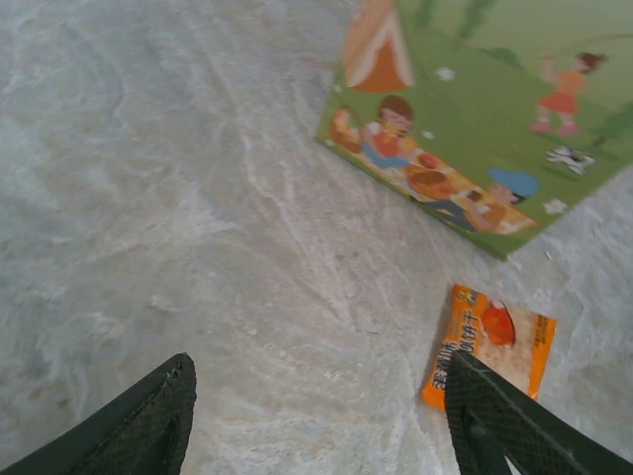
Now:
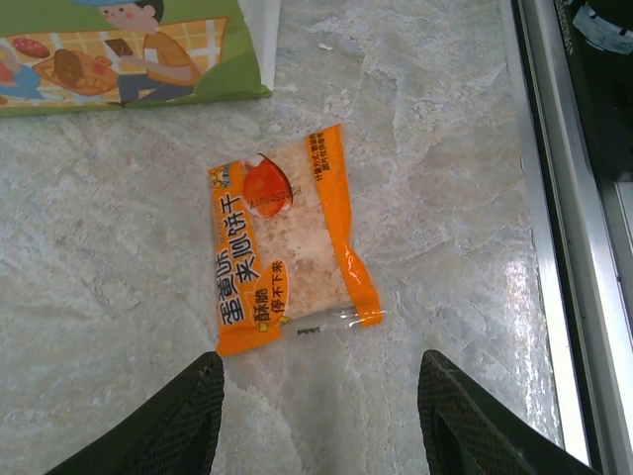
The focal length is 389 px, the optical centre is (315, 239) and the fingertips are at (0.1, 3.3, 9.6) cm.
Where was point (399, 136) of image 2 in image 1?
[572, 344]
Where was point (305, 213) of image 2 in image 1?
[518, 358]
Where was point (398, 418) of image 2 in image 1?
out of view
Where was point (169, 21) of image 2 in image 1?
[515, 207]
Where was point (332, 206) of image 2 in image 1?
[538, 367]
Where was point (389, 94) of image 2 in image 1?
[576, 313]
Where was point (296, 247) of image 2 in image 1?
[503, 374]
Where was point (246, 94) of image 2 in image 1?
[494, 252]
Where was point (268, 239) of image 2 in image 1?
[485, 356]
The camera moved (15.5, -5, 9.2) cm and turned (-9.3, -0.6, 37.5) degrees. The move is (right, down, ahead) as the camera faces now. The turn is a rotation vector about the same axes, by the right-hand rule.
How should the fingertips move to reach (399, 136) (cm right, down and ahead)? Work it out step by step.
Same point in image 1: (572, 344)
Lens distortion: small
Corrected for the turn = (572, 344) rotated by (9.3, 0.6, -37.5) degrees = (570, 104)
Disparity in x = 570 - 399 = 171 px
Pixels from centre = 570 - 315 = 255 px
Depth = (focal length × move right - pixels from centre × move ahead) / disparity = (389 × 15.5 - 255 × 9.2) / 171 = (6029.5 - 2346) / 171 = 3683.5 / 171 = 21.5 cm
Right of the camera = (x - centre x) × depth / focal length = (399 - 315) × 21.5 / 389 = 4.6 cm
Down from the camera = (y - centre y) × depth / focal length = (136 - 239) × 21.5 / 389 = -5.7 cm
Offset = (right, down, depth) - fingertips = (4.6, -5.7, 21.5) - (0.1, 3.3, 9.6) = (4.5, -9.0, 11.9) cm
Would closing now pinch that exact spot? no
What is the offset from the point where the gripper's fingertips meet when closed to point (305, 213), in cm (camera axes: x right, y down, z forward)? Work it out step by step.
Same point in image 1: (518, 358)
Lens distortion: small
Corrected for the turn = (518, 358) rotated by (9.3, 0.6, -37.5) degrees = (532, 149)
Disparity in x = 532 - 305 = 227 px
Pixels from centre = 532 - 315 = 217 px
Depth = (focal length × move right - pixels from centre × move ahead) / disparity = (389 × 15.5 - 217 × 9.2) / 227 = (6029.5 - 1996.4) / 227 = 4033.1 / 227 = 17.8 cm
Right of the camera = (x - centre x) × depth / focal length = (305 - 315) × 17.8 / 389 = -0.5 cm
Down from the camera = (y - centre y) × depth / focal length = (213 - 239) × 17.8 / 389 = -1.2 cm
Offset = (right, down, depth) - fingertips = (-0.5, -1.2, 17.8) - (0.1, 3.3, 9.6) = (-0.6, -4.5, 8.2) cm
Would closing now pinch that exact spot? no
